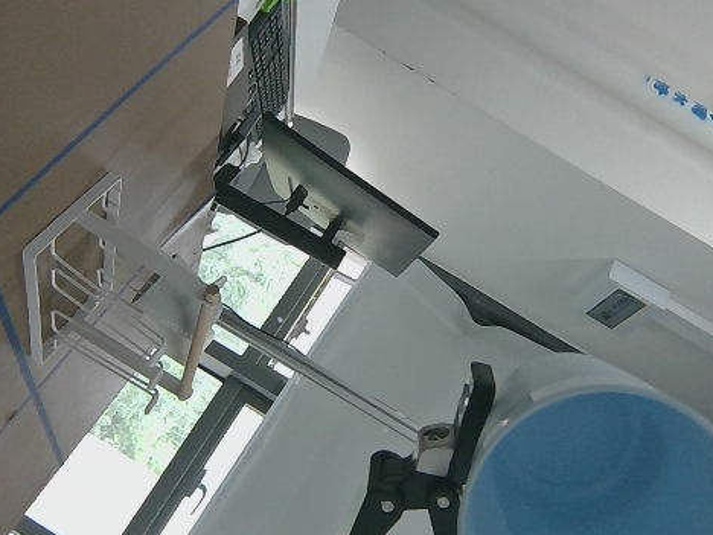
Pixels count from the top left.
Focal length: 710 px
How far is it from the spot at pixel (649, 102) over to the spot at pixel (658, 310)? Measure in centimetres. No need to be exact. Write numbers in words.
seventy-four centimetres

How far is it from the spot at pixel (22, 22) over to the spot at pixel (5, 142)? Measure in centimetres. No need to be exact. Write numbers in words.
ten centimetres

How far is it from the spot at pixel (267, 19) over to the spot at pixel (431, 90)? Measure in centimetres. No need to be exact. Write numbers in words.
one hundred twenty-nine centimetres

